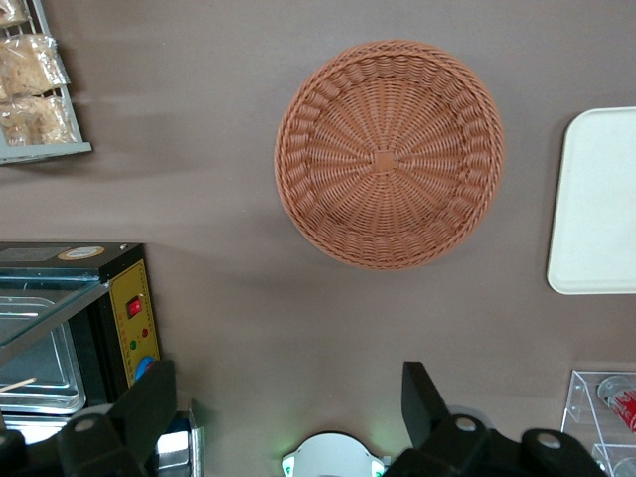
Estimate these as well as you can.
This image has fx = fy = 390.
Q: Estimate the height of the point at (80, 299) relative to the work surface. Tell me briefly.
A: Its height is 15.4 cm.
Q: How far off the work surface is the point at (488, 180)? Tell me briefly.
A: It's 5.5 cm up.
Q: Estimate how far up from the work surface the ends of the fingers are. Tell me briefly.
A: I'd estimate 42.8 cm.
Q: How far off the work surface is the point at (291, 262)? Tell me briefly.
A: It's 0.0 cm up.
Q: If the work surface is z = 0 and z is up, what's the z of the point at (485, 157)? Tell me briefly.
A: Its height is 4.6 cm.
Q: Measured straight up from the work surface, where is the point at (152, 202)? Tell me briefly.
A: Its height is 0.0 cm.
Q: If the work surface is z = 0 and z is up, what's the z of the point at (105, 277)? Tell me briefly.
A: It's 10.6 cm up.
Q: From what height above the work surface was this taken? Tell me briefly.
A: It's 56.7 cm up.
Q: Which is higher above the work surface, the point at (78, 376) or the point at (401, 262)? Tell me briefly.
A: It's the point at (78, 376).
